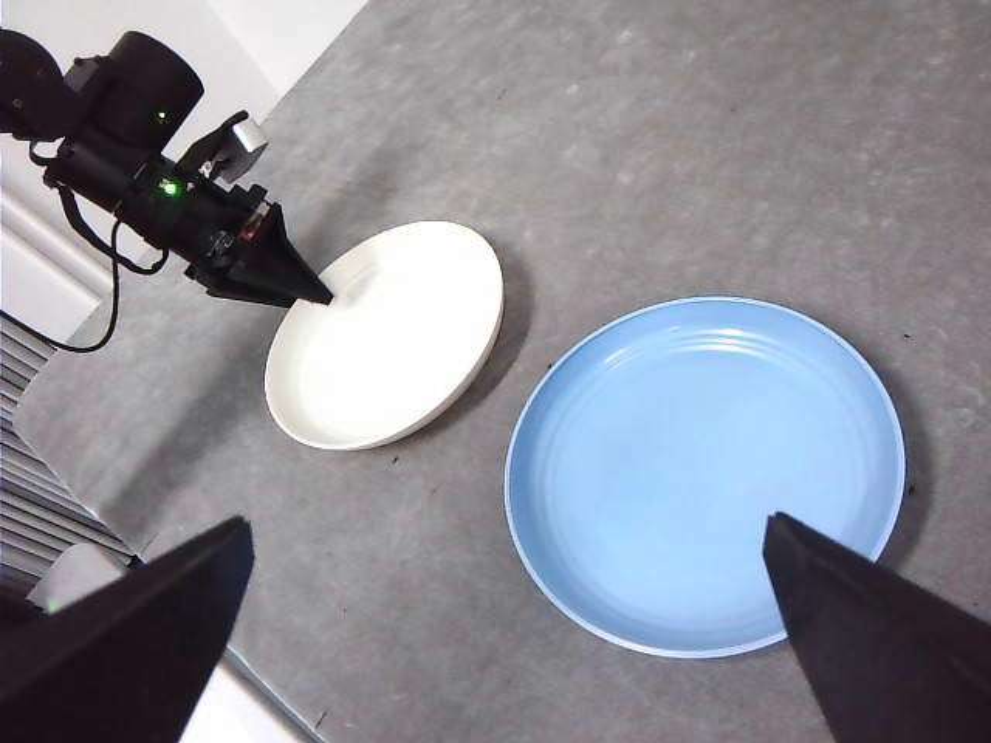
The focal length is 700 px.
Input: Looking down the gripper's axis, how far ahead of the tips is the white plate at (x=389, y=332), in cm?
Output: 40.4 cm
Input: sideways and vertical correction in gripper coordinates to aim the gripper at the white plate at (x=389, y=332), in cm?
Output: 9.1 cm to the left and 9.4 cm down
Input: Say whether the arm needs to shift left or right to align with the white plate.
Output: Left
